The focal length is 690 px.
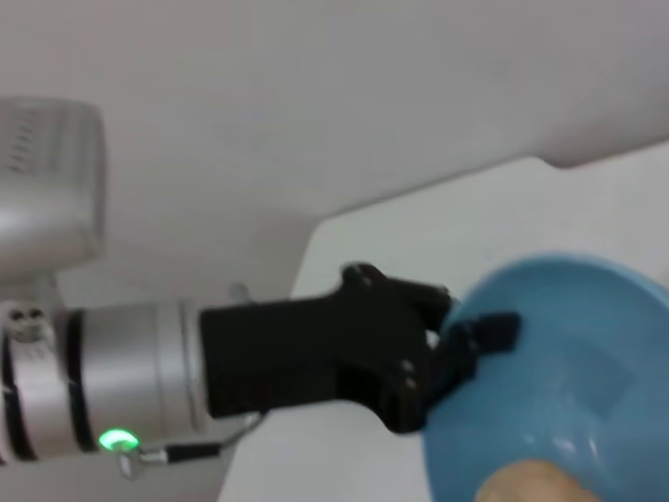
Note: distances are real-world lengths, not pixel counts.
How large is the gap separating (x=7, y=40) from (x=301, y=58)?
30.4 centimetres

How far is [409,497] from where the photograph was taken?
1.794 ft

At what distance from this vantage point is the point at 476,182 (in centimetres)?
64.4

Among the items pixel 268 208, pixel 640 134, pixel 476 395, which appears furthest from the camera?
pixel 268 208

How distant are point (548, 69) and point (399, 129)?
0.510 ft

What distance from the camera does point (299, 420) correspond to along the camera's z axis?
0.756 metres

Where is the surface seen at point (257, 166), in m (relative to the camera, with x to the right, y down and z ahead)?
(-0.081, -0.090, 0.733)

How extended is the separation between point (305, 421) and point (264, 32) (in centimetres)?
41.1

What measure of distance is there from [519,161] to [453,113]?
0.079 m

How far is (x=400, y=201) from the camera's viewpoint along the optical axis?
72.7 cm

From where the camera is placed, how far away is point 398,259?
2.339ft

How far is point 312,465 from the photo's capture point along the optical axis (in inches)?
27.22

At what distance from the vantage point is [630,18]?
403 millimetres

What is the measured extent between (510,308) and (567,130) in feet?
0.756

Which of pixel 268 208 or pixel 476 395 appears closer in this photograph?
pixel 476 395

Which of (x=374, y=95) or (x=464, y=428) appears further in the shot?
(x=374, y=95)

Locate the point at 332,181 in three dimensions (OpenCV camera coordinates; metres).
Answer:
(-0.002, -0.073, 0.719)

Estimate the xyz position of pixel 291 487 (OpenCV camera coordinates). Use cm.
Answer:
(-4.4, 24.3, 71.2)

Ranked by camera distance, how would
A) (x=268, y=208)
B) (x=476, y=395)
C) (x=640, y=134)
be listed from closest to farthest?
(x=476, y=395), (x=640, y=134), (x=268, y=208)

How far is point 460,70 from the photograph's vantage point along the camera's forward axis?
0.493 metres

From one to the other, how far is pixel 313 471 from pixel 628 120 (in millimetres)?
431

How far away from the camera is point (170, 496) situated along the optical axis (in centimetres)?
108.1
